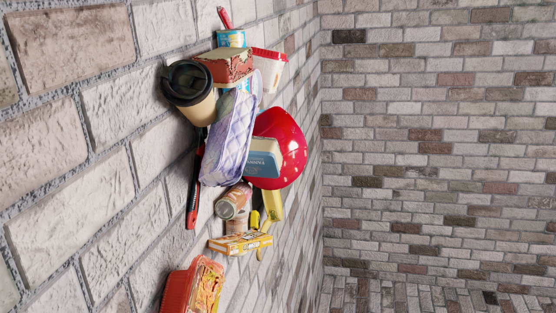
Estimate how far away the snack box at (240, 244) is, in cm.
97.5
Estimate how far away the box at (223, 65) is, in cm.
84.6
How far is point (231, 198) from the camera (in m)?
1.002
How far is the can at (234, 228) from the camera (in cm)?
105.7
